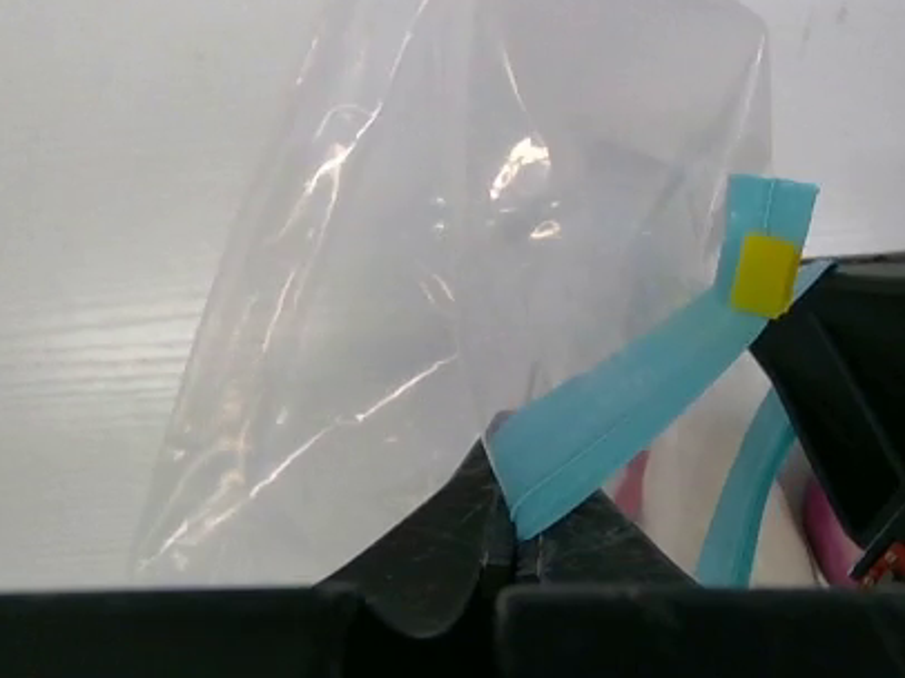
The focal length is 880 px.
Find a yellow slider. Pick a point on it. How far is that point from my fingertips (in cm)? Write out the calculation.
Where the fingertips would meet: pixel (533, 433), depth ≈ 14.9 cm
Yellow slider: pixel (761, 273), depth ≈ 16.0 cm
Forward = object depth - fingertip depth = 16.0 - 14.9 = 1.1 cm
Right of the fingertips ≈ 4.1 cm
Down from the fingertips ≈ -2.8 cm
Distance = √(forward² + right² + down²) = √(1.1² + 4.1² + (-2.8)²) = 5.1 cm
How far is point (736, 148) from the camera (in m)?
0.353
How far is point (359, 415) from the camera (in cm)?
32.8
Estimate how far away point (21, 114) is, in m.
0.315
